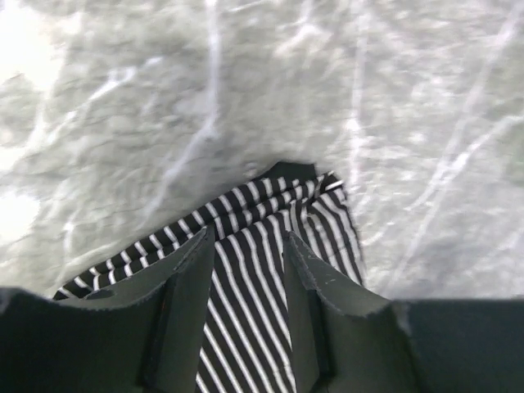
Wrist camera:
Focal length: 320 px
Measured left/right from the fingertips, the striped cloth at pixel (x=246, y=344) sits 5mm left.
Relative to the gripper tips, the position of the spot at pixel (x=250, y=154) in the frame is higher.
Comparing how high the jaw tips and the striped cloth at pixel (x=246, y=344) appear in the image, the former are higher.
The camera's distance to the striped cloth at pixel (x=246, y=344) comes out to 261mm.
